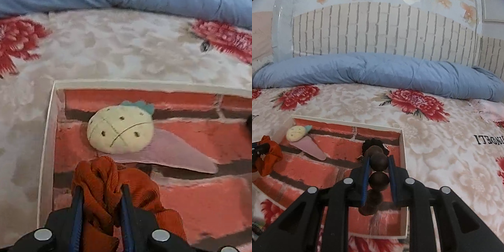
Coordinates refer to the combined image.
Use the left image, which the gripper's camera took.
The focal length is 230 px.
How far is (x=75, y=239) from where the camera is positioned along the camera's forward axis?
0.073m

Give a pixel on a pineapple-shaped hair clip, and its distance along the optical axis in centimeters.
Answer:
[121,131], 18.7 centimeters

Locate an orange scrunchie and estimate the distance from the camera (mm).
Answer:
[113,241], 84 mm

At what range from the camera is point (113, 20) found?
464 millimetres

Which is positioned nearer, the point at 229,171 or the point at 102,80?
the point at 229,171

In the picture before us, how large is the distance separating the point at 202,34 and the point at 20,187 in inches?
19.49

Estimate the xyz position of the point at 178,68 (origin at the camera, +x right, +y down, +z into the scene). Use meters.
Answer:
(0.083, -0.089, 0.343)

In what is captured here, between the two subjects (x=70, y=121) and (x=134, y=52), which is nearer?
(x=70, y=121)

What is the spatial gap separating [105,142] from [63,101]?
8.9 cm

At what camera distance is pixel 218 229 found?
0.573ft

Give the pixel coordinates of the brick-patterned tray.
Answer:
(50, 138)

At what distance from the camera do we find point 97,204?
0.326 ft

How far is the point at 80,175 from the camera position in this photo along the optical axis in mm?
112

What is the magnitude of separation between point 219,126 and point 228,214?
0.116m

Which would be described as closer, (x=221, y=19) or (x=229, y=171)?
(x=229, y=171)

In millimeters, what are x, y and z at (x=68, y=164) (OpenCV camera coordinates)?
(-53, 36, 200)

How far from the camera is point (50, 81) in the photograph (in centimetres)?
28.8

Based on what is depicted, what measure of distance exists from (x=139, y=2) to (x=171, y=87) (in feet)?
1.160

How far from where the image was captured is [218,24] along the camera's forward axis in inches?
22.22

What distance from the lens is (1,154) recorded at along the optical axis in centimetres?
19.7
